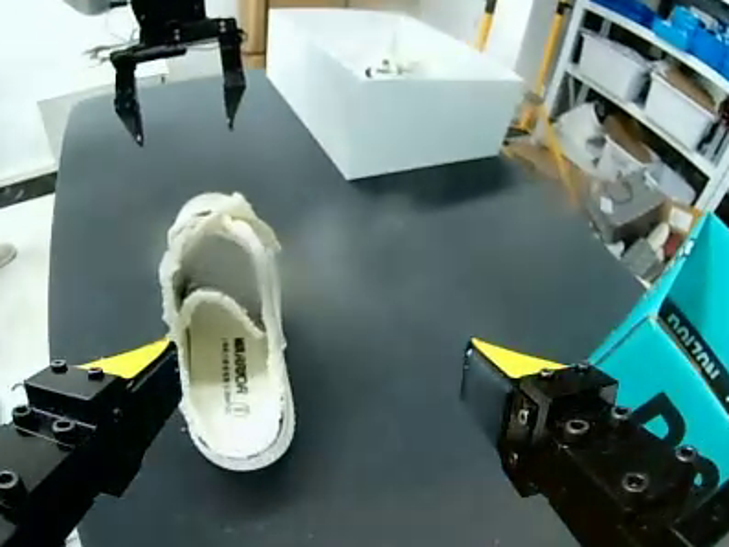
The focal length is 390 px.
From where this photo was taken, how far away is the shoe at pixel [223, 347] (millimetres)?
278 mm.
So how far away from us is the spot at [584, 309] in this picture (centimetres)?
41.2 cm.
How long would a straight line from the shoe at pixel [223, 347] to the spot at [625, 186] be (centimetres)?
185.8 cm.
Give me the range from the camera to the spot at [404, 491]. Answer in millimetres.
261 mm.
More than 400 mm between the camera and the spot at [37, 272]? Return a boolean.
True
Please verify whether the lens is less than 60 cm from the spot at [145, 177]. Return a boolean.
True
